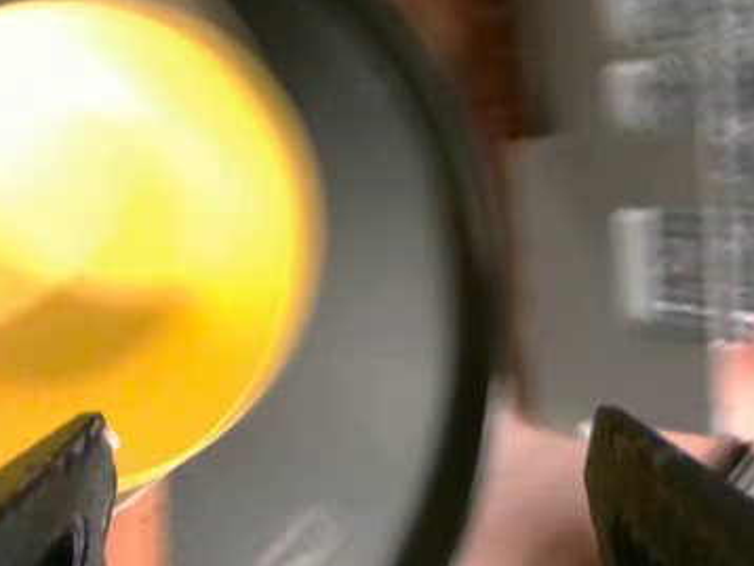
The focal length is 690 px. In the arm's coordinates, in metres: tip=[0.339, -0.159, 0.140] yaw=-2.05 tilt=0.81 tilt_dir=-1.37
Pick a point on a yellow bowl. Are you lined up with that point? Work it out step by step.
Yellow bowl: pixel (47, 257)
Where the gripper would land if lowered straight down: (54, 319)
Gap right in the picture ≈ -0.003 m
Gap up in the picture ≈ 0.019 m
Picture right, in the arm's axes = (cos(yaw), sin(yaw)) = (cos(-2.05), sin(-2.05)) = (-0.461, -0.887)
Picture up, in the arm's axes = (-sin(yaw), cos(yaw)) = (0.887, -0.461)
Move = gap right * picture right + gap up * picture up = -0.003 * (-0.461, -0.887) + 0.019 * (0.887, -0.461) = (0.018, -0.006) m
Target = tip + move = (0.339, -0.159) + (0.018, -0.006) = (0.357, -0.165) m
Distance to move = sqrt(0.018^2 + (-0.006)^2) = 0.019 m
Lined up (within 0.02 m)? 0.019 < 0.02, so yes
